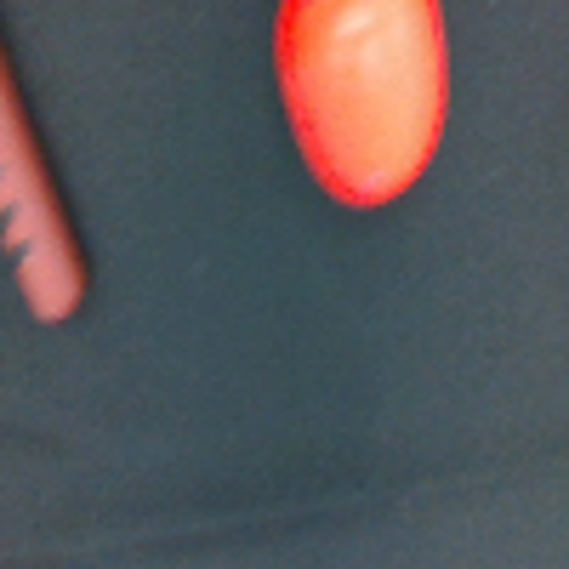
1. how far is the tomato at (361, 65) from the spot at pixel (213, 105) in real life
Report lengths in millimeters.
71mm
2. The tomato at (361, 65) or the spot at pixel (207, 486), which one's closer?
the tomato at (361, 65)
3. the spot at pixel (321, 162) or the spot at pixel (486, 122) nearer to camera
the spot at pixel (321, 162)
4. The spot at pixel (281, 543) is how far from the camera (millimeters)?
327mm
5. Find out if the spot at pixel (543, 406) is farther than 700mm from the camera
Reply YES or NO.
NO
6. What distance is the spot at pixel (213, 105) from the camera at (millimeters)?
253mm
